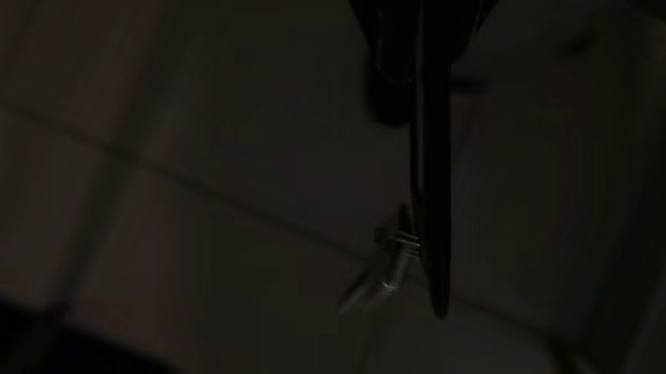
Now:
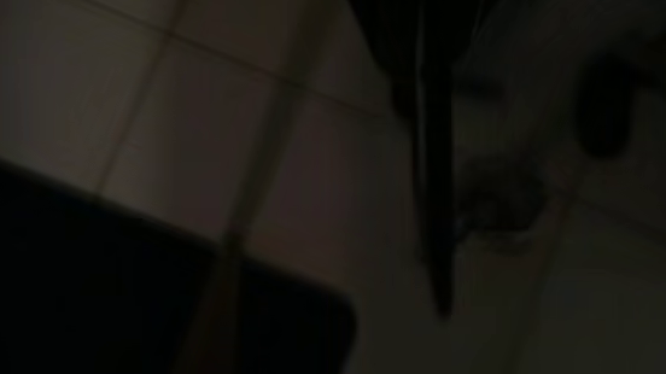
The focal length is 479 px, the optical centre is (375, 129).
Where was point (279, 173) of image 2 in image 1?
[105, 241]
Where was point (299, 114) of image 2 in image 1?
[126, 183]
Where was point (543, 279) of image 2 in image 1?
[368, 350]
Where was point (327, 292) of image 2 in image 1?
[153, 358]
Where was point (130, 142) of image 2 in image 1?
out of view
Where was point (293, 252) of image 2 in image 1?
[119, 319]
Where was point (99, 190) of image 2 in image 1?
out of view
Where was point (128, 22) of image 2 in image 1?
out of view
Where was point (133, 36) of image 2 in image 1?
out of view
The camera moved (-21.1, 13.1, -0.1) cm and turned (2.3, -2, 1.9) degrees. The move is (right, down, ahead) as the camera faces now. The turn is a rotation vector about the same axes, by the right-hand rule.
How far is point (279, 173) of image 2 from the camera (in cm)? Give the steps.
Match in image 1: (105, 241)
Lens distortion: small
Corrected for the turn = (105, 241) rotated by (-2.3, 2, -1.9) degrees = (128, 268)
Disparity in x = 128 - 279 = -151 px
Pixels from centre = 128 - 375 = -247 px
Depth = (focal length * move right - pixels from centre * move ahead) / disparity = (479 * (-21.1) - (-247) * (-0.1)) / (-151) = (-10106.9 - 24.7) / (-151) = -10131.6 / (-151) = 67.1 cm
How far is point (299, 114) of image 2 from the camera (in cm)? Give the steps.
Match in image 1: (126, 183)
Lens distortion: small
Corrected for the turn = (126, 183) rotated by (-2.3, 2, -1.9) degrees = (148, 209)
Disparity in x = 148 - 299 = -151 px
Pixels from centre = 148 - 375 = -227 px
Depth = (focal length * move right - pixels from centre * move ahead) / disparity = (479 * (-21.1) - (-227) * (-0.1)) / (-151) = (-10106.9 - 22.7) / (-151) = -10129.6 / (-151) = 67.1 cm
